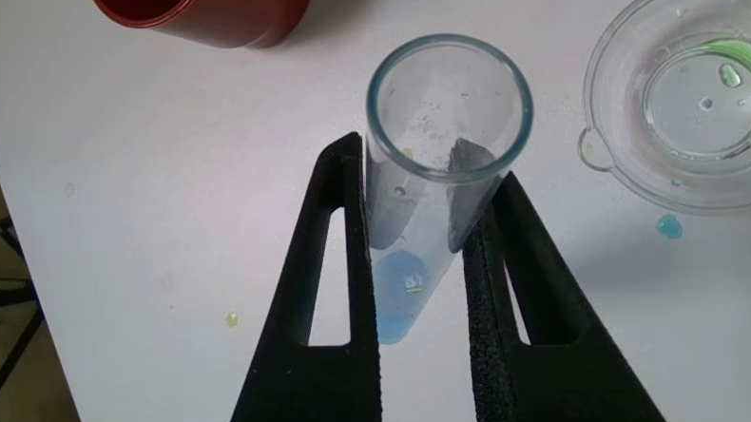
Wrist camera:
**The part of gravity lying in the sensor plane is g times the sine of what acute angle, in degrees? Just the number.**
24

